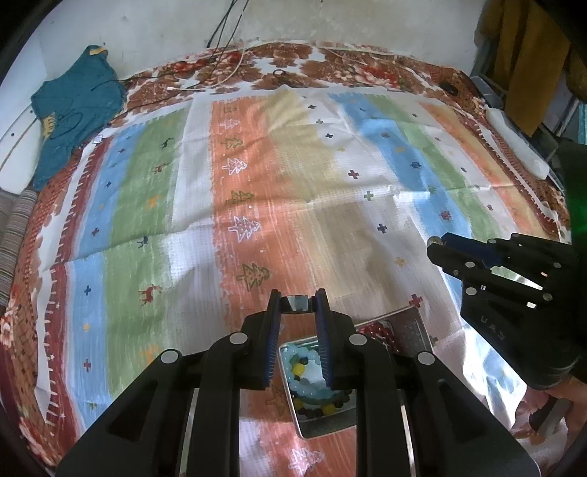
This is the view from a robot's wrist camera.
- Does the camera see the open metal tin at [326, 427] from a shorter distance than the striped cloth at [256, 176]? Yes or no?
- yes
- Is the surface at [234, 284] at less than 18 cm from the camera? Yes or no?
- no
- How much distance separates the camera from the brown floral sheet at [330, 66]? (in cm)
- 61 cm
- Work out how far the surface at [178, 303] is from the camera's viewpoint. (in cm)
- 24 cm
- What's the camera depth reading for the surface at [265, 262]? (in cm)
- 28 cm
- Which one is deeper in the image, the surface at [258, 356] or the surface at [274, 144]?
- the surface at [274, 144]
- camera to the surface at [260, 177] distance pls
(in cm)
- 35 cm
- From the camera, how far is the surface at [262, 164]? (in cm)
- 36 cm
